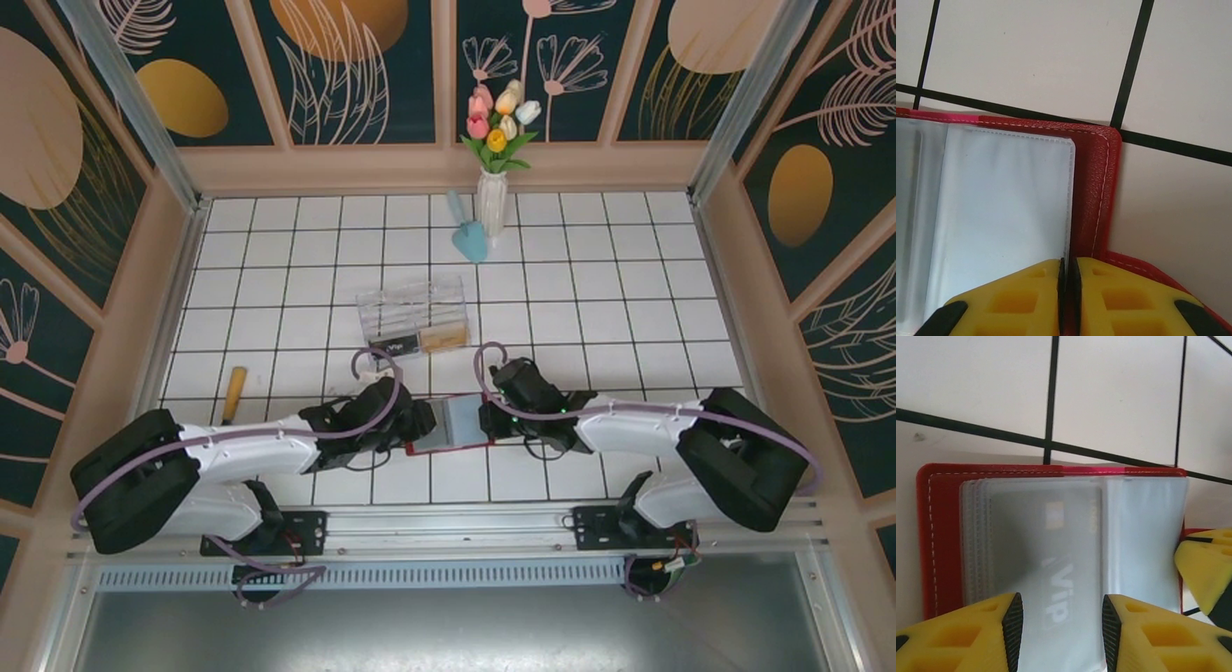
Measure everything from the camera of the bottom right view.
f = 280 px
**Report the depth difference of the point at 1203,472 with respect to the vip card at 1046,560.**
92 mm

**Tell me which of the point at 1230,469 and the point at 956,541 is more distant from the lens.**
the point at 1230,469

**Distance of the point at 1194,610 from the lens?**
206 mm

